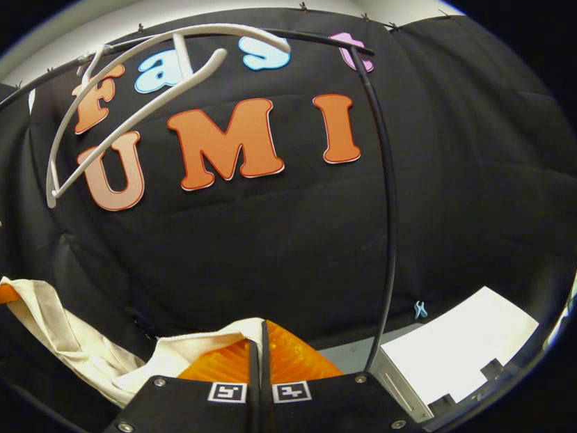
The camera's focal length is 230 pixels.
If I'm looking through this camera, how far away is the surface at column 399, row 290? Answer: about 39.9 in
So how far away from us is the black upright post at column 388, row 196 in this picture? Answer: about 13.5 in
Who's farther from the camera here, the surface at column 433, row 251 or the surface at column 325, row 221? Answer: the surface at column 433, row 251
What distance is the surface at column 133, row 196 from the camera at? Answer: about 26.3 in
